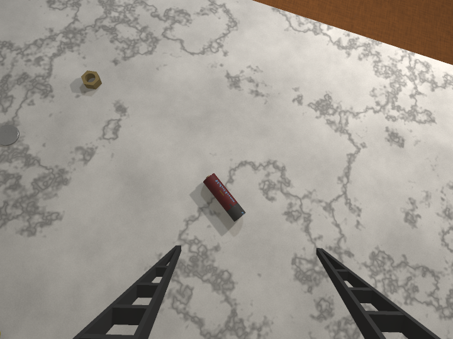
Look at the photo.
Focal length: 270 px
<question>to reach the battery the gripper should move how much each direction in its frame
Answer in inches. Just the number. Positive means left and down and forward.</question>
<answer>+0.7, -0.4, +3.3</answer>
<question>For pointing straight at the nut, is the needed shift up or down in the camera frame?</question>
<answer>up</answer>
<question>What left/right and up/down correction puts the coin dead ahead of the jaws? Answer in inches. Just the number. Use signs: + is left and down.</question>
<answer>+9.0, -2.7</answer>
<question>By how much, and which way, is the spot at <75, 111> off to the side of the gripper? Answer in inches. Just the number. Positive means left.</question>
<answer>+6.8</answer>
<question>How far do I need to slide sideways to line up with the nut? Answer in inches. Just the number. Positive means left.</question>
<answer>+6.4</answer>
